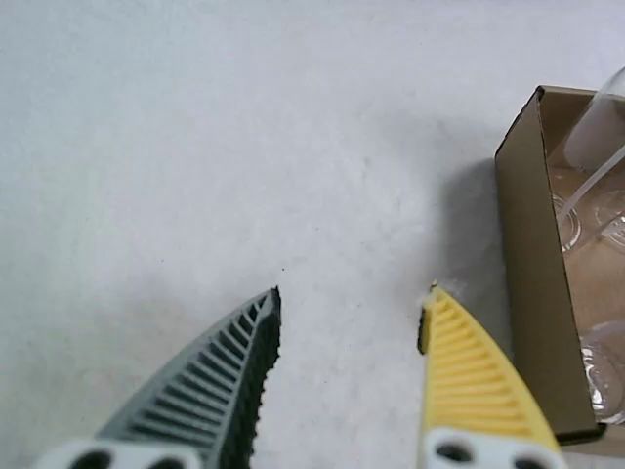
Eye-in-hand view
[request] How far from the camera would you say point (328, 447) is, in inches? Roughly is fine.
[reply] Roughly 7 inches.
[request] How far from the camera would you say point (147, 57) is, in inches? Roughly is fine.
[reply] Roughly 12 inches.
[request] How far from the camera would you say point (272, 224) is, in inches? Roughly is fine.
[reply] Roughly 9 inches.
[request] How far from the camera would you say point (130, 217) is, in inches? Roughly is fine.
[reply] Roughly 9 inches.
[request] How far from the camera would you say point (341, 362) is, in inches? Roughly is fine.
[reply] Roughly 8 inches.
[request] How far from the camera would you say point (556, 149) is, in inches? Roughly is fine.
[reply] Roughly 9 inches.
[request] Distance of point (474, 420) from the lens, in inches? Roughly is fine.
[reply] Roughly 3 inches.
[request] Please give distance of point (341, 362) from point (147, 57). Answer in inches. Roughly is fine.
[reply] Roughly 9 inches.
